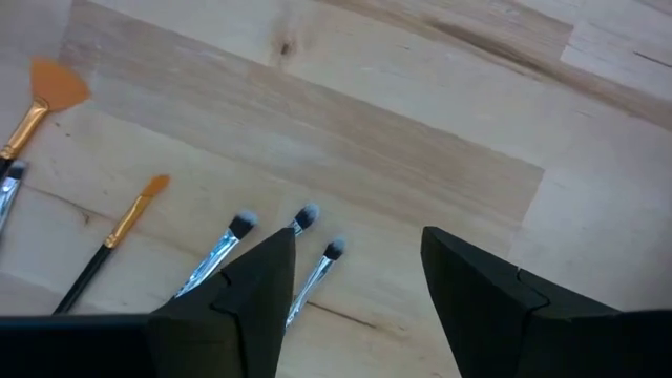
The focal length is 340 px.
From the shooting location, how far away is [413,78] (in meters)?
0.144

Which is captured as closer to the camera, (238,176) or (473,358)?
(473,358)

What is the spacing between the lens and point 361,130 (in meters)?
0.148

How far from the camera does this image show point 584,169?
147 mm

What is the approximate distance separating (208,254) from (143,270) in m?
0.033

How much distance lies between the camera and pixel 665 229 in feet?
0.490

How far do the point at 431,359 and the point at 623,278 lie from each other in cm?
9.5

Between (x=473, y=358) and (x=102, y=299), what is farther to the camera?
(x=102, y=299)

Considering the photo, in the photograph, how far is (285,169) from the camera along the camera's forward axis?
152 mm

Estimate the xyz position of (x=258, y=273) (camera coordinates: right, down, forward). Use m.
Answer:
(-0.016, 0.018, 0.072)

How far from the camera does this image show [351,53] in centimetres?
14.4

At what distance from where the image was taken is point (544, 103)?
0.471ft

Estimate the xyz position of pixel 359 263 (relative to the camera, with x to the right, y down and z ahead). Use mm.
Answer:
(12, 35, 157)

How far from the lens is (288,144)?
15.0 cm
